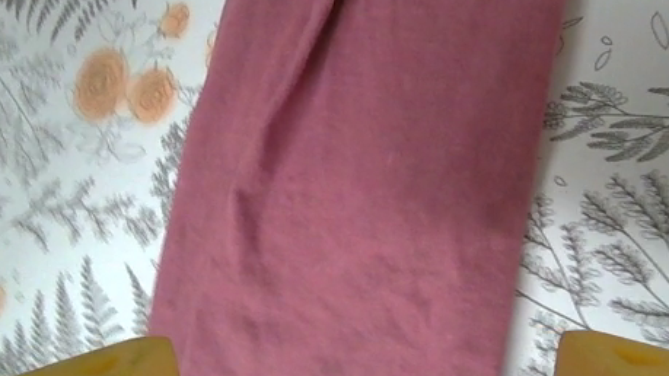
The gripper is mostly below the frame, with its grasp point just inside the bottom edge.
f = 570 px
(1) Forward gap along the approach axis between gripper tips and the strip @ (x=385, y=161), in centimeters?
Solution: That'd be 11.9 centimeters.
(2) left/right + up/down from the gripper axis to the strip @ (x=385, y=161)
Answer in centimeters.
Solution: It's 0.9 centimeters right and 2.4 centimeters down in the gripper's frame.
